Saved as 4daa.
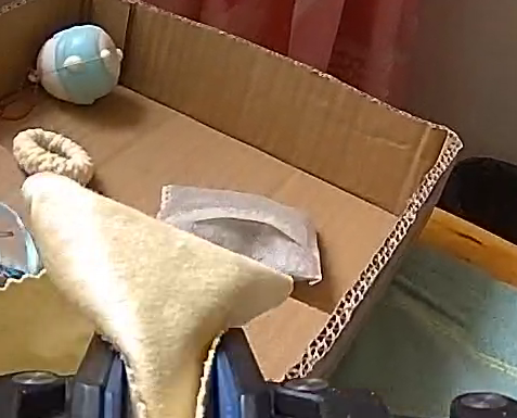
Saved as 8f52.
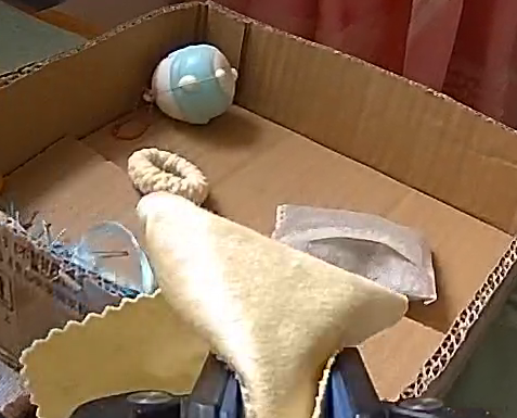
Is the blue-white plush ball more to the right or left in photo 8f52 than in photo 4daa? Right
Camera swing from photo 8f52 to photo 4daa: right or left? Right
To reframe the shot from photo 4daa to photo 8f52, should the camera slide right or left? Left
